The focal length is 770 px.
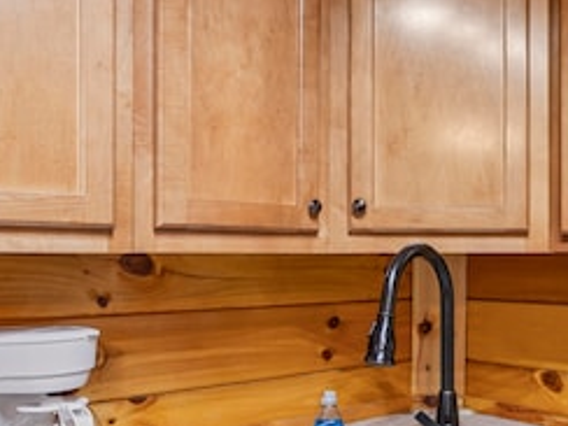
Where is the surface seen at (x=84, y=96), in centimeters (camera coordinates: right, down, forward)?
(-27, -16, 118)

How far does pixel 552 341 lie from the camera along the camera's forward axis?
1.67 meters

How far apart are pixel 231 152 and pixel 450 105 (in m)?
0.40

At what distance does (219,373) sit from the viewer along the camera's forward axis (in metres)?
1.62

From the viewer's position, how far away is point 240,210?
1.30m

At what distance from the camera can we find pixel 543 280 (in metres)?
1.70

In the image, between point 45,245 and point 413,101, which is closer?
point 45,245

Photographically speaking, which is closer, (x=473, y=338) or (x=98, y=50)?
(x=98, y=50)

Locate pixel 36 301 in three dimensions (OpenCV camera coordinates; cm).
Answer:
(-42, 16, 144)

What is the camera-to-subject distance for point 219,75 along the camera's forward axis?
1.29 meters

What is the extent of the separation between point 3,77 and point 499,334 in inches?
47.5

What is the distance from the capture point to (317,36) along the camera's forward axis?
1.41m

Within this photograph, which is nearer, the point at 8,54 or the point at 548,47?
the point at 8,54

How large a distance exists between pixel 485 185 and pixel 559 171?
0.46 feet

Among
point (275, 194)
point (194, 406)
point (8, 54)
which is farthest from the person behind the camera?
point (194, 406)

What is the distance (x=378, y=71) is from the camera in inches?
55.5

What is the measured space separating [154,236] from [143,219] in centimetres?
3

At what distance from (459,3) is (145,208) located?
26.2 inches

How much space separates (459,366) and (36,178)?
1.15m

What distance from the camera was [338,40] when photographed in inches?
56.0

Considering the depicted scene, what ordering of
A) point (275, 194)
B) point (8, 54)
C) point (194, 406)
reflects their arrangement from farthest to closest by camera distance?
point (194, 406) > point (275, 194) > point (8, 54)

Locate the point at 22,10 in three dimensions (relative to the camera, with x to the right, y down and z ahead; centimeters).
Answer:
(-33, -26, 114)

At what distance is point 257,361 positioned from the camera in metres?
1.67
